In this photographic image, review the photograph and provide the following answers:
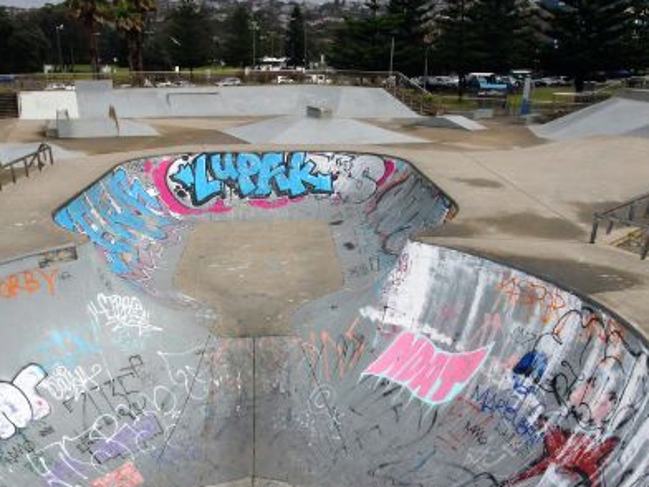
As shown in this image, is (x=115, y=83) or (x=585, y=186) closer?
(x=585, y=186)

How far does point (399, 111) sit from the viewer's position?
1731 inches

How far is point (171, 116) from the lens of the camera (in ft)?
141

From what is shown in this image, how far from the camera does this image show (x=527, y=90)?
44799mm

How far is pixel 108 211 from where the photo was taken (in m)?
20.4

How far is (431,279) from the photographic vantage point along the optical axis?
14809mm

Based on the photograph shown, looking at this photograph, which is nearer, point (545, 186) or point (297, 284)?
point (297, 284)

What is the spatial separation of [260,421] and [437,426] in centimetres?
352

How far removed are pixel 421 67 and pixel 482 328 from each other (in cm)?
6596

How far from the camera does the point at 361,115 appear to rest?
43.7m

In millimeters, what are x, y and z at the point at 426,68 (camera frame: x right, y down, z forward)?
(10677, -18398, 73777)

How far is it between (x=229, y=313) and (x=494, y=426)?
710 cm

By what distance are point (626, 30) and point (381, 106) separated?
101 ft

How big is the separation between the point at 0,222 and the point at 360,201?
503 inches

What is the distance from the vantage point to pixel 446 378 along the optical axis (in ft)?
41.4

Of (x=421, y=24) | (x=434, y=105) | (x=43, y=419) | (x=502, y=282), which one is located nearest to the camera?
(x=43, y=419)

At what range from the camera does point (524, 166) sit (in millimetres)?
25451

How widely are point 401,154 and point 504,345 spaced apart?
52.9ft

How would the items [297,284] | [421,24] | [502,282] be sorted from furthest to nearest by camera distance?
[421,24] > [297,284] > [502,282]

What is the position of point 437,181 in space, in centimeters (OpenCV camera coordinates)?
(368, -195, 2219)

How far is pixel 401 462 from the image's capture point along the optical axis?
1111 cm

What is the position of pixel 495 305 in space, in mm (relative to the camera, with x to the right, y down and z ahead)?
(3410, 1300, 13245)

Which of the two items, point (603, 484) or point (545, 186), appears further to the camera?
point (545, 186)
